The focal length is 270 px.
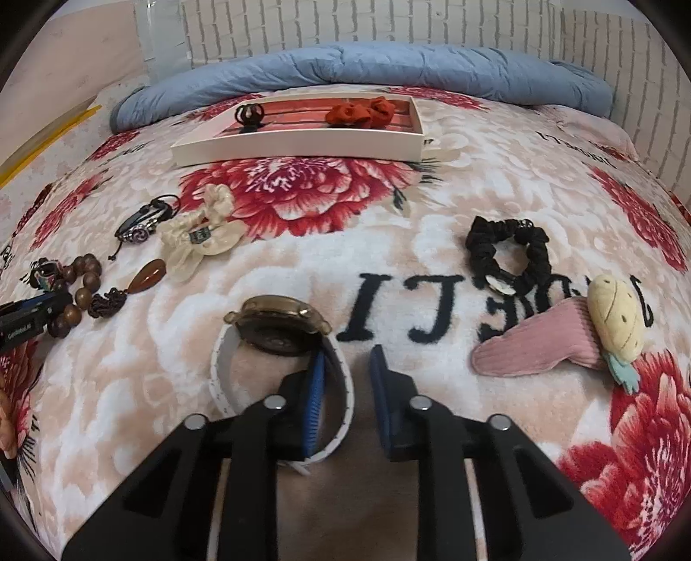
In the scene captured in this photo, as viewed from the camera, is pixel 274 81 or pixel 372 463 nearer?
pixel 372 463

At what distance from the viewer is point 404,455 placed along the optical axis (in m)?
0.06

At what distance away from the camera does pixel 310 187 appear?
0.775ft

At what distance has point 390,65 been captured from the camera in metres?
0.58

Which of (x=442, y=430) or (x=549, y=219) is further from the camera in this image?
(x=549, y=219)

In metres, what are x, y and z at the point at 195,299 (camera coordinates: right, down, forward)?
(-0.097, 0.010, 0.152)

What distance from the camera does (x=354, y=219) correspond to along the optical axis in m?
0.20

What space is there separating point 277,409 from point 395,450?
0.04m

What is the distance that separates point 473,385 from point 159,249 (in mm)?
252

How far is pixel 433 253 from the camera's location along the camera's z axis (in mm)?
174

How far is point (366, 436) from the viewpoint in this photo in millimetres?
98

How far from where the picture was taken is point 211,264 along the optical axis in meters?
0.17

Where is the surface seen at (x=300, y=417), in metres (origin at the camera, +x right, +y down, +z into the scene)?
(-0.013, 0.039, 0.071)

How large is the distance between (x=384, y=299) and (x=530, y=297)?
0.10 m

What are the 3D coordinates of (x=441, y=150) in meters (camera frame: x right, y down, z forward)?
(0.118, -0.165, 0.286)

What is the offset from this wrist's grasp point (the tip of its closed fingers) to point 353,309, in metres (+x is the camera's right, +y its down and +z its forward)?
(0.003, -0.022, 0.015)

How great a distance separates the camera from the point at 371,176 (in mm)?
246

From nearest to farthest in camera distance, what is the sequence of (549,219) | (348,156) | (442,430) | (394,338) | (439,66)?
(442,430) → (394,338) → (549,219) → (348,156) → (439,66)

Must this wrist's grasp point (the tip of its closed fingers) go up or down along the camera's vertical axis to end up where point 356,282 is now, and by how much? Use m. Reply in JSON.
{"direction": "up", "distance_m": 0.037}

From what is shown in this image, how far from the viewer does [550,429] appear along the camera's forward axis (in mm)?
85

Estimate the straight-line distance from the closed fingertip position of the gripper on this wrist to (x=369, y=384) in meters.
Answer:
0.02

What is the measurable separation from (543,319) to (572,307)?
0.076 ft

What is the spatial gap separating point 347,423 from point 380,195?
0.19 meters

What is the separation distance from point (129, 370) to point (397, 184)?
26.1 cm

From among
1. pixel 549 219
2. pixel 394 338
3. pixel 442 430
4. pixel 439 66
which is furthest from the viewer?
pixel 439 66

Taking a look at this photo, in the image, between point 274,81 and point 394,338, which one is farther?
point 274,81

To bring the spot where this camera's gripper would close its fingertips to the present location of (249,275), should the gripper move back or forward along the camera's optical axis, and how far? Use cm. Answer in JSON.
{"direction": "forward", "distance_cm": 3.6}
